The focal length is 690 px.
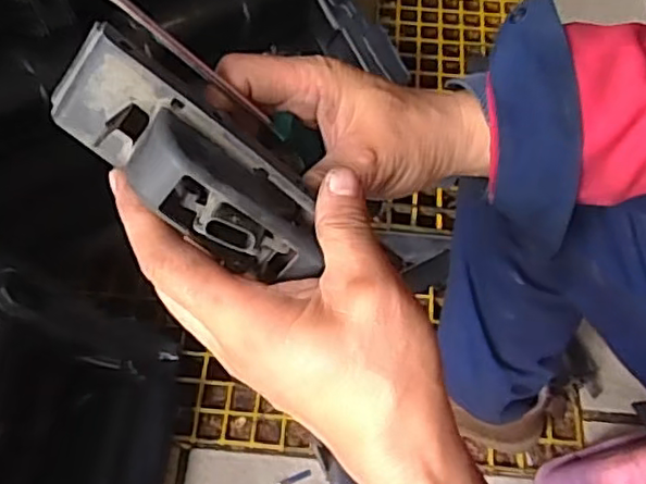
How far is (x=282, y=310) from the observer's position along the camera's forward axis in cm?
28.0

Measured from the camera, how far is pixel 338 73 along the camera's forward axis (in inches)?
14.21

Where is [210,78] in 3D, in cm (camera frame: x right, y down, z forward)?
(-5.4, -7.9, 33.0)

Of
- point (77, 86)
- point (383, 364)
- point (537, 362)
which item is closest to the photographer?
point (383, 364)

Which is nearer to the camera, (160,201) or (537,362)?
(160,201)

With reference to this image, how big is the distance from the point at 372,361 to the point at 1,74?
76.4 cm

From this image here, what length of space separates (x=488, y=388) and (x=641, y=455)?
0.506 feet

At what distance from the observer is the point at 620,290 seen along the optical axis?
499 millimetres

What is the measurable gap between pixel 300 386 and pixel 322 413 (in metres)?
0.01

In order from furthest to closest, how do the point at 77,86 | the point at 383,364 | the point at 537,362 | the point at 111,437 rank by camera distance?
the point at 111,437, the point at 537,362, the point at 77,86, the point at 383,364

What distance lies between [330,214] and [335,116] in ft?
0.26

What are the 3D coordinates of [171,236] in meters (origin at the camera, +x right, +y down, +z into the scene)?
(-0.064, -0.002, 0.291)

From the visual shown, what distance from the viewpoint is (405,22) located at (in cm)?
126.0

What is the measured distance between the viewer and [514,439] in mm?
882

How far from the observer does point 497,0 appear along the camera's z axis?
1291mm

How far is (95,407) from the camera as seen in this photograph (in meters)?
0.87

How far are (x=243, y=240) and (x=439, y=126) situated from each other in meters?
0.15

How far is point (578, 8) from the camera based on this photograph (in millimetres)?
1337

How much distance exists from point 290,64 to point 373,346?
0.525ft

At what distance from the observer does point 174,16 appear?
1021 mm

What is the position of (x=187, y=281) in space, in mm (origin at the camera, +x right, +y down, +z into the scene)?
(-56, 16, 285)

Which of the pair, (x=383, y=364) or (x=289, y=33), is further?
(x=289, y=33)

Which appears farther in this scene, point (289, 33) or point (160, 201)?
point (289, 33)
